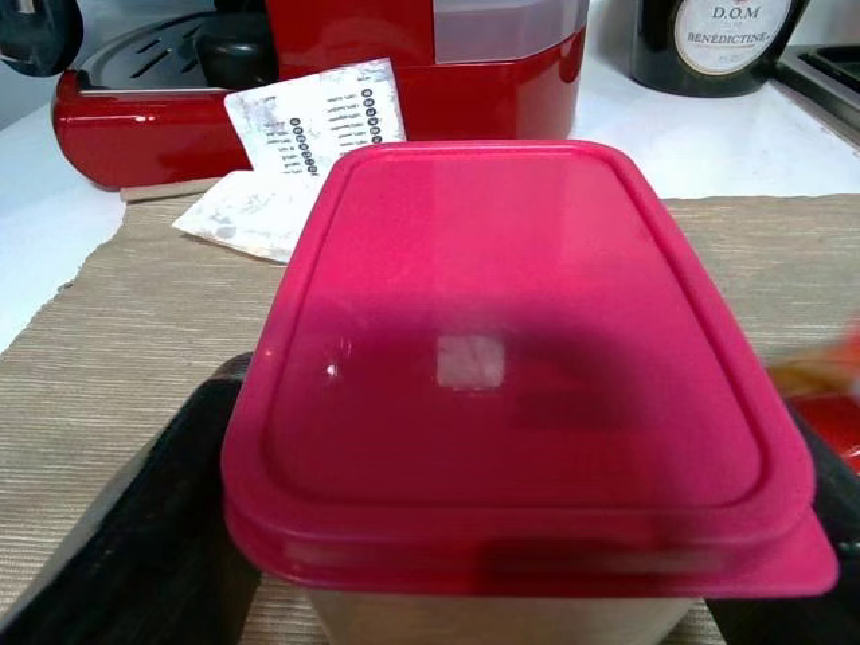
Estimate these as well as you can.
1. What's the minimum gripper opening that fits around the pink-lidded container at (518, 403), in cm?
6.1 cm
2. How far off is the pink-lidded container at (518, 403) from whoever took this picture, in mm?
63 mm
